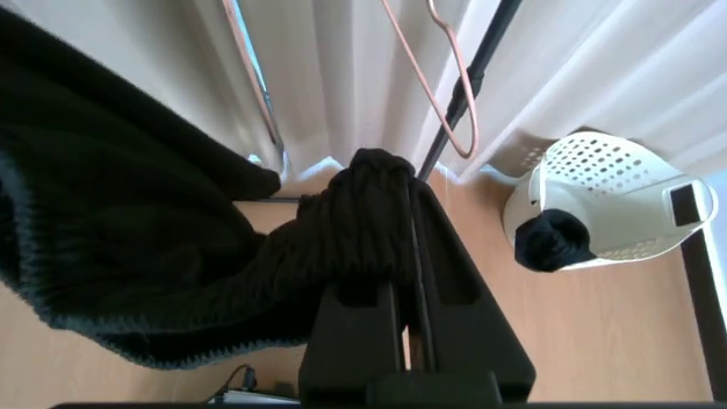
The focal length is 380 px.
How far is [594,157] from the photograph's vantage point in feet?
3.889

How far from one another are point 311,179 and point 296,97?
18.59 inches

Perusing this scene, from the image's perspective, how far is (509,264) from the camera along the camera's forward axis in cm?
128.9

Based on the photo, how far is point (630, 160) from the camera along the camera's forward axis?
112.4cm

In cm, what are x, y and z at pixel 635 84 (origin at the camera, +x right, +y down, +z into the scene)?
(59.8, -26.4, 82.3)

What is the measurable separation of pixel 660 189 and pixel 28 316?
1.939 meters

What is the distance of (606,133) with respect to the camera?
1.089 meters

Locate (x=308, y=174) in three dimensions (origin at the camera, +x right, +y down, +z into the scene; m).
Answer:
(-0.198, -0.107, 1.361)

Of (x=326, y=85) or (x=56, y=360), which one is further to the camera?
(x=56, y=360)

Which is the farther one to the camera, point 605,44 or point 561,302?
point 561,302

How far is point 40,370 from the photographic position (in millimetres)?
1115

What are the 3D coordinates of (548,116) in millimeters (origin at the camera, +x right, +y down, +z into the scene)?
(493, -234, 1004)

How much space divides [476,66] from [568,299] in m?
1.076

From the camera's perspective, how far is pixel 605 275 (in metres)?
1.293

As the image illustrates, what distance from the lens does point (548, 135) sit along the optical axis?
3.525 feet

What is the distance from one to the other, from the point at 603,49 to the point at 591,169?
0.578 metres

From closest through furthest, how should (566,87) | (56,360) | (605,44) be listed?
(605,44) < (566,87) < (56,360)

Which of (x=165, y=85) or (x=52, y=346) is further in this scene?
(x=52, y=346)

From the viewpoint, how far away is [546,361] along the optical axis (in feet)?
3.925

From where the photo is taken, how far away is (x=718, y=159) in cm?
114.2

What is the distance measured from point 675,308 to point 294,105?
1406mm

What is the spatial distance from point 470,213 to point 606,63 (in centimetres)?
66.3

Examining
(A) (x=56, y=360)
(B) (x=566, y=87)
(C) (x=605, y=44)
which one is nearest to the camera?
(C) (x=605, y=44)
